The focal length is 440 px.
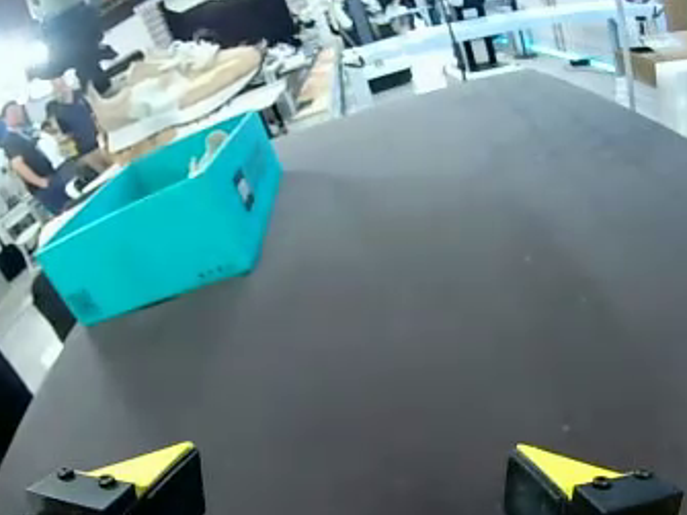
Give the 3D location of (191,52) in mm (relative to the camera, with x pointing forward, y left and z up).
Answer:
(567, 225, 307)

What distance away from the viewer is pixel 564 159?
0.520 metres

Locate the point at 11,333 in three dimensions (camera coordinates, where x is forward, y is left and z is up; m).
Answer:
(2.993, 2.970, -0.611)

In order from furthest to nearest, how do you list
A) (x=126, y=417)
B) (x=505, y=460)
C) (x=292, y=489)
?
(x=126, y=417), (x=292, y=489), (x=505, y=460)

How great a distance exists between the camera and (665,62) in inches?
56.04

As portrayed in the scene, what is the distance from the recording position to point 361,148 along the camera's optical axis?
790 mm

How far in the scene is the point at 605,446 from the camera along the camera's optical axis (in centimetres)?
20.9

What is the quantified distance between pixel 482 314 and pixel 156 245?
38.7cm

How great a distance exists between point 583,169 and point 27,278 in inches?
219.48

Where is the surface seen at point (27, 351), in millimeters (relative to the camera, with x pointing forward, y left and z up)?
(2521, 2333, -644)

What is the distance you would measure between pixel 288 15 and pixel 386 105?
20.197 ft

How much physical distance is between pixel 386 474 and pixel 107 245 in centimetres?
44.1

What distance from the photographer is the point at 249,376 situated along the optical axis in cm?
37.2

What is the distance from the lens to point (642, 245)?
0.338 m

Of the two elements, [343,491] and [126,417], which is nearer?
[343,491]

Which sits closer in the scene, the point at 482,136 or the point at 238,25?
the point at 482,136

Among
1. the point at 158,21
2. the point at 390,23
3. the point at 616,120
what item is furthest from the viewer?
the point at 158,21

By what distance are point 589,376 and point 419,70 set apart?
458.3 cm

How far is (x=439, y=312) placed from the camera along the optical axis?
36.2cm

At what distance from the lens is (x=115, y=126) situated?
1.933ft

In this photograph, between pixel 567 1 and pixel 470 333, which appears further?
pixel 567 1

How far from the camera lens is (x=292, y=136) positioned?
1049mm

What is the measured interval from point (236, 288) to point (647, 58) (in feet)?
6.934
